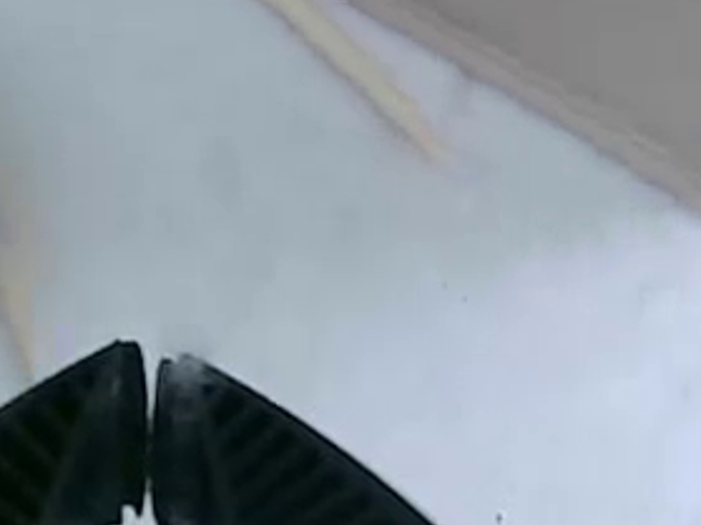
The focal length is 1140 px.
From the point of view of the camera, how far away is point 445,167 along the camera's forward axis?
0.237 meters

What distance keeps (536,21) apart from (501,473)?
0.281 feet

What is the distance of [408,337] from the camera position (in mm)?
228

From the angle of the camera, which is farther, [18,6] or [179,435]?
[18,6]

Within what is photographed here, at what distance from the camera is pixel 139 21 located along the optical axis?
0.229 meters

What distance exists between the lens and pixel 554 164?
0.242 meters

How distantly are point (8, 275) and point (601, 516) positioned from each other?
0.402ft

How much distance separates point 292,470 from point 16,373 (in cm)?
11.0

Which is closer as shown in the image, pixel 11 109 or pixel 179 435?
pixel 179 435

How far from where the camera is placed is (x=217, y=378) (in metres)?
0.134

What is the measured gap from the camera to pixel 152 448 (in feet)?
0.434

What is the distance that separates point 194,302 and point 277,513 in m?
0.114

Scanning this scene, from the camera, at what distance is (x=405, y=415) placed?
22.5cm

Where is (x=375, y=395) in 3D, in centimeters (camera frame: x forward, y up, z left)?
(22.4, -2.6, -0.5)

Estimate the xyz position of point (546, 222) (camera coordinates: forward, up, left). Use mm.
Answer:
(239, 8, -39)

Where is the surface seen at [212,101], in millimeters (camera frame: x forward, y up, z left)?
(229, 33, 28)

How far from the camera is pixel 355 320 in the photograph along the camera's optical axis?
226 millimetres

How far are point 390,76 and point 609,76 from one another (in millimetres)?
42

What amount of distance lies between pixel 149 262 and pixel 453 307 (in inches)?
2.39

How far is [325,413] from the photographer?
22.1 centimetres

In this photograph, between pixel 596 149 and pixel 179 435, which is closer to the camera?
pixel 179 435
